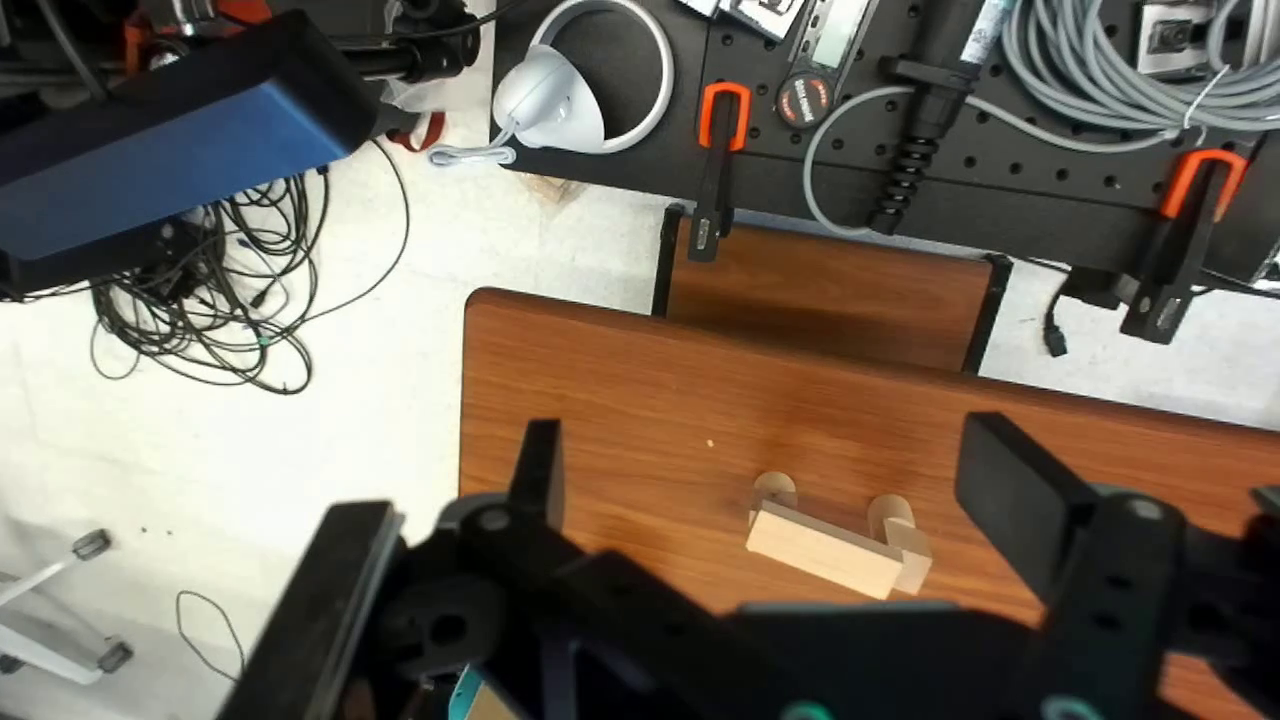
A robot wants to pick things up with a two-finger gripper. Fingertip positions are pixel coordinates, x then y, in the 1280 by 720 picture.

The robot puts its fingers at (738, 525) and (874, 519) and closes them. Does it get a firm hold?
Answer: No

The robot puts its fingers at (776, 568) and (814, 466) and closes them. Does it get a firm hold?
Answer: Yes

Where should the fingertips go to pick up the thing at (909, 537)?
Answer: [[832, 472], [837, 594]]

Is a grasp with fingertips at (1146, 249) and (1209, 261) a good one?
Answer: Yes

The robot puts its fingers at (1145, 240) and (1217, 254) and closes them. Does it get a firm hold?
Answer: Yes

